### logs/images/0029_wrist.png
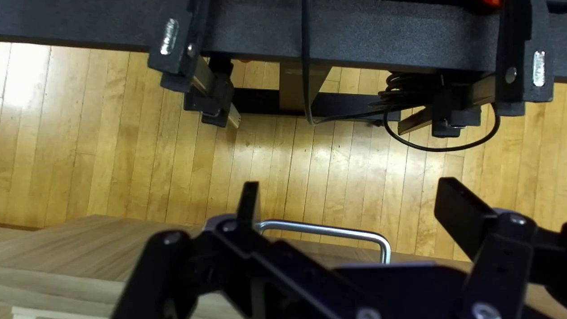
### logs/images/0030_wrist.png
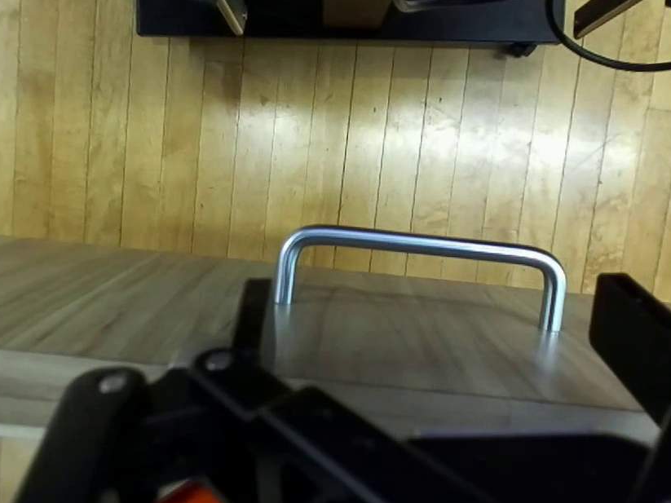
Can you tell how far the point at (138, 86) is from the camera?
~36.1 in
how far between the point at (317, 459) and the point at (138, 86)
~36.8 in
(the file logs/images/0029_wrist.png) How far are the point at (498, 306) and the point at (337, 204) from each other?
~36.7 in
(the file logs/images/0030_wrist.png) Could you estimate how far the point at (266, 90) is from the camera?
~36.3 in
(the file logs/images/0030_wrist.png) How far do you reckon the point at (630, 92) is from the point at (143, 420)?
~39.6 in
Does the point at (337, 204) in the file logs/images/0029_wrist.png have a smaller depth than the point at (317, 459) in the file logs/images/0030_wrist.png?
nope
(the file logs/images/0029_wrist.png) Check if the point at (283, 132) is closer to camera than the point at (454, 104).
nope
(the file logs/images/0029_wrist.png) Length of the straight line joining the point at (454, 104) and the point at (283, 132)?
~29.6 in
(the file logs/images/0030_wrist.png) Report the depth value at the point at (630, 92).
~36.8 in
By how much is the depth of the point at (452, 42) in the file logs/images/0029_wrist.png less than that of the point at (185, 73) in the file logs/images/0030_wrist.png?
27.4 in
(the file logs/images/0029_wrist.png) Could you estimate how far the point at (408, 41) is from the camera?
~8.6 in
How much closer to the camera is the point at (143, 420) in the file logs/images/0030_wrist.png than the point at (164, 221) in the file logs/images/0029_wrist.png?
34.4 in
